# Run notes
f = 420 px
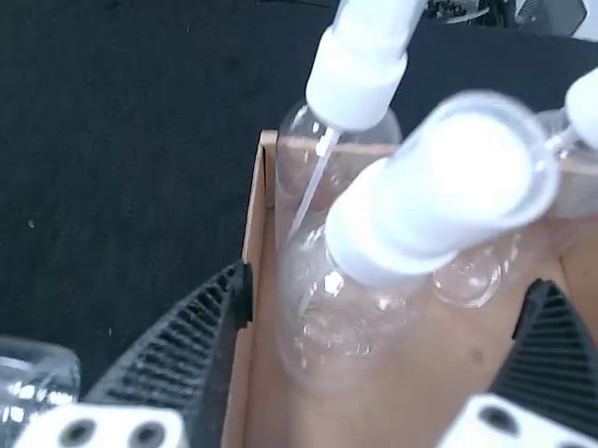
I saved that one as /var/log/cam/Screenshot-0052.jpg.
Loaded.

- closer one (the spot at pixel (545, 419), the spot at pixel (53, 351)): the spot at pixel (545, 419)
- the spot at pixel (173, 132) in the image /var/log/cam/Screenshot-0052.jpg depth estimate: 25.5 cm
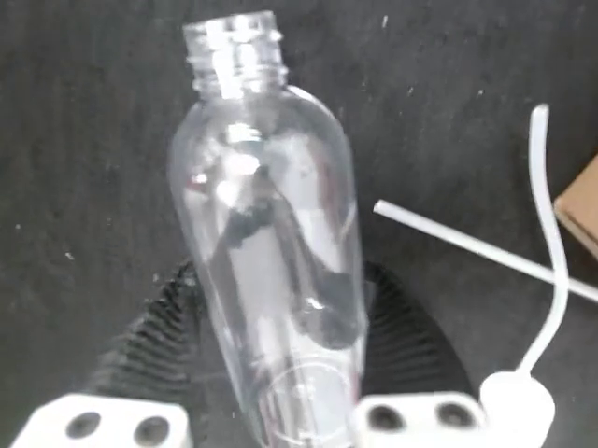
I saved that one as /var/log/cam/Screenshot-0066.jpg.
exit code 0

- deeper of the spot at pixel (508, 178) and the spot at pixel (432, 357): the spot at pixel (508, 178)
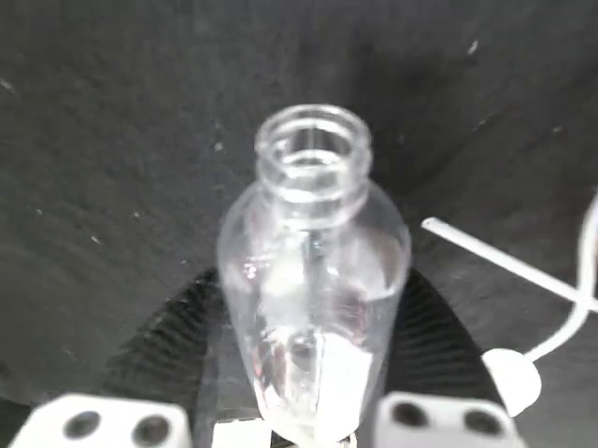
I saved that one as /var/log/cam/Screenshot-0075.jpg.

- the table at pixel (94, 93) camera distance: 9.9 cm
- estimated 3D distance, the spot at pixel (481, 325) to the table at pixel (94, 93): 14.8 cm
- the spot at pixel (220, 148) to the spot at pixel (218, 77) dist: 1.9 cm
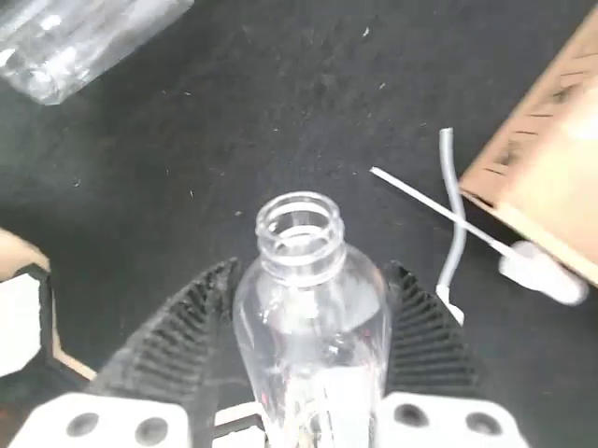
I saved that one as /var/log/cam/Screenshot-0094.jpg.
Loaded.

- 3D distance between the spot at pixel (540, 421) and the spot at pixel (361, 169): 21.0 cm
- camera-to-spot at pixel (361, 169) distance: 23.9 cm
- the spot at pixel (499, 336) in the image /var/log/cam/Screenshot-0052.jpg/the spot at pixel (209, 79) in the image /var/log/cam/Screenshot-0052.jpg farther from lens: the spot at pixel (209, 79) in the image /var/log/cam/Screenshot-0052.jpg
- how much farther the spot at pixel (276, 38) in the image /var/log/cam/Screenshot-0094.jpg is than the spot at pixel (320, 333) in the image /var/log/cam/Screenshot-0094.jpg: 11.8 cm
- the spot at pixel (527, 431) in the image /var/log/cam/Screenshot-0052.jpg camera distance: 6.9 cm
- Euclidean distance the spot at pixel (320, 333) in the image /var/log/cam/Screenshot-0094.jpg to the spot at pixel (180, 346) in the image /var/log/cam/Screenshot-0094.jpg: 3.3 cm
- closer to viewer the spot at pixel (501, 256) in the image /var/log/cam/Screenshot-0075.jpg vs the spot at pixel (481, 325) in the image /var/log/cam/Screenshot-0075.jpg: the spot at pixel (501, 256) in the image /var/log/cam/Screenshot-0075.jpg
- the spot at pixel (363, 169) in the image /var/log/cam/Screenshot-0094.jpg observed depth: 23.9 cm
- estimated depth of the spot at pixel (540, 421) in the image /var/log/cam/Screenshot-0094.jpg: 28.1 cm
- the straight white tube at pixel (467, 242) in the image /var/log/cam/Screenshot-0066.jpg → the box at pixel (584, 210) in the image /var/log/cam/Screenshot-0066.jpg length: 3.1 cm
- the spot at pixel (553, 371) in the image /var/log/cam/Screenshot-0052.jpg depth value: 8.3 cm
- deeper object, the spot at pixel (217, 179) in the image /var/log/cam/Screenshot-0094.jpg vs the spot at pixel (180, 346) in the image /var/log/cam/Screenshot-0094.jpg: the spot at pixel (217, 179) in the image /var/log/cam/Screenshot-0094.jpg
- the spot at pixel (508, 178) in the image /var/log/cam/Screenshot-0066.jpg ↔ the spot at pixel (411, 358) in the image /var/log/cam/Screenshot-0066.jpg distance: 6.0 cm
